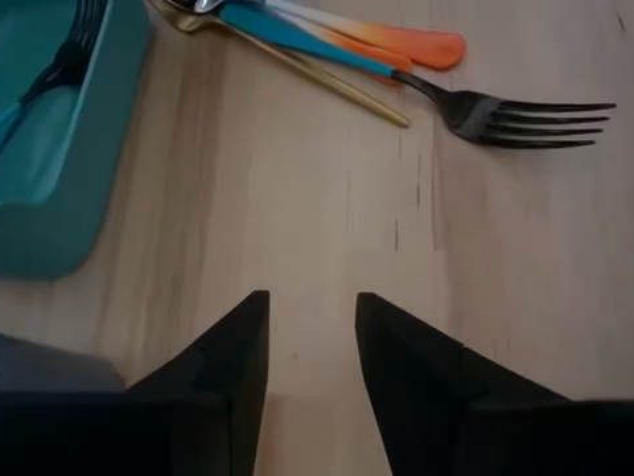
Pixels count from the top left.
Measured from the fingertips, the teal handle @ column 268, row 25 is 19.3 cm away.
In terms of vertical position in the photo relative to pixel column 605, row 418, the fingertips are further up.
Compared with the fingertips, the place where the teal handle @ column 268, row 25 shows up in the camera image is higher.
